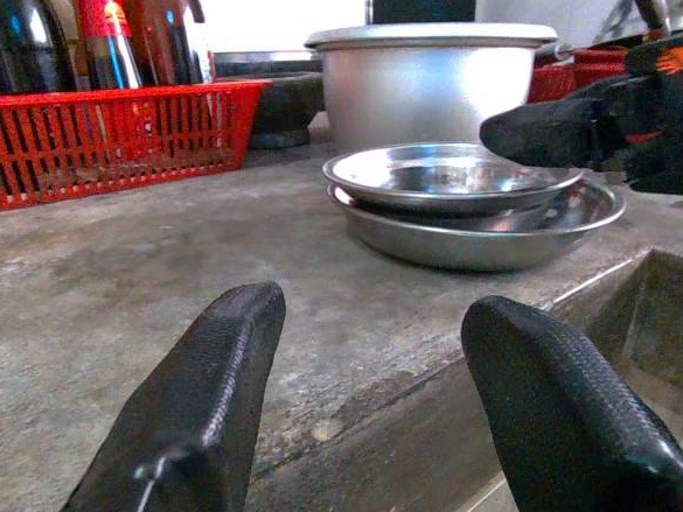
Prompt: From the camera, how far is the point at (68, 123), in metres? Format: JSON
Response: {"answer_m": 0.366}

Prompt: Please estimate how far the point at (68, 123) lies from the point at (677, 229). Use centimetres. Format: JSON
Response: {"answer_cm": 44.8}

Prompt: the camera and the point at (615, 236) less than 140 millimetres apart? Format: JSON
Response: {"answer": false}

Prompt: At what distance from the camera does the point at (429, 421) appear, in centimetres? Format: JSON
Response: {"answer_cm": 17.6}

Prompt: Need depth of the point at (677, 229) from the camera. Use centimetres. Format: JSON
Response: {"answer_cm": 29.9}

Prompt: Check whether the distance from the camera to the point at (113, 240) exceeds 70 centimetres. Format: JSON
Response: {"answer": false}

